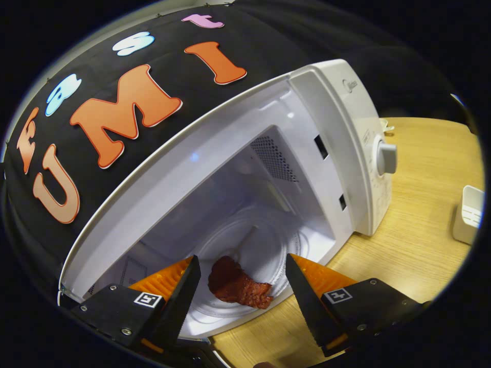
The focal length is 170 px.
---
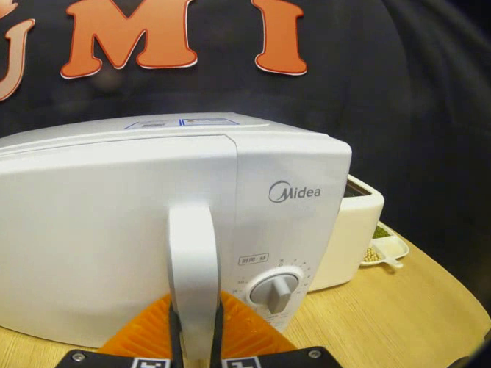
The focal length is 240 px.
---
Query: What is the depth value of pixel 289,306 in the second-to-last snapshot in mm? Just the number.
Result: 167
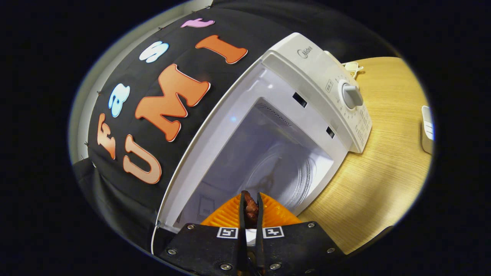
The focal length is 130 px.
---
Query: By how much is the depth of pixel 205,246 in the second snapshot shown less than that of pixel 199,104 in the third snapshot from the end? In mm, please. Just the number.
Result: 394
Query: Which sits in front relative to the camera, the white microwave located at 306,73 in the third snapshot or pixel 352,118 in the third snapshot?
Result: white microwave located at 306,73 in the third snapshot
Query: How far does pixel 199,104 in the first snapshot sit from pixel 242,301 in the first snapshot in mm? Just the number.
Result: 597
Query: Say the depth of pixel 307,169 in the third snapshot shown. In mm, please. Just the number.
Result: 221
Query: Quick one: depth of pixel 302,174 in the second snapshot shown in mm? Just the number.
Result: 121
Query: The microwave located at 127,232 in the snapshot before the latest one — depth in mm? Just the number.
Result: 105
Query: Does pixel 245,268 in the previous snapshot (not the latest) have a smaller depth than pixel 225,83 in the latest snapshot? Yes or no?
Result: yes
